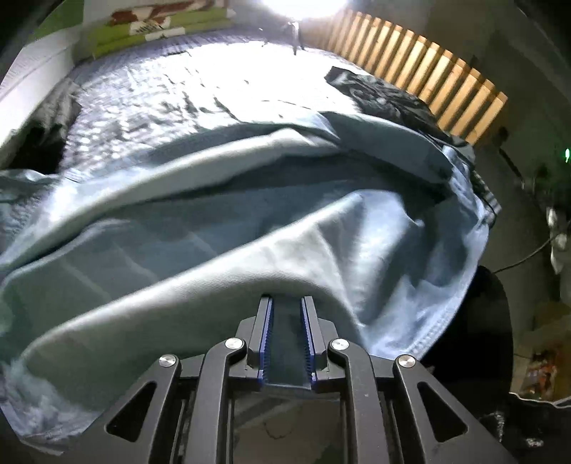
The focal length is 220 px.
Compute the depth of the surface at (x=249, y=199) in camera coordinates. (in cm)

roughly 19.6 cm

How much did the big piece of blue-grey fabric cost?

The photo can't tell.

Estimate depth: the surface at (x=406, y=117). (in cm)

roughly 36.7 cm

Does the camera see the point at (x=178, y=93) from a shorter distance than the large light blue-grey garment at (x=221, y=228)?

no

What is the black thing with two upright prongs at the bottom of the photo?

It is a two-fingered gripper.

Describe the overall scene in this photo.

A dark two-fingered gripper reaches toward a large, rumpled piece of blue-grey fabric spread over a bed. Behind it are a shiny patterned bed cover, a row of light wooden slats and some folded green fabric, with a bright light at the top.

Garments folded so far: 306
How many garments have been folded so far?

306 garments

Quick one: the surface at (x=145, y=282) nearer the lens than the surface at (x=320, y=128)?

yes

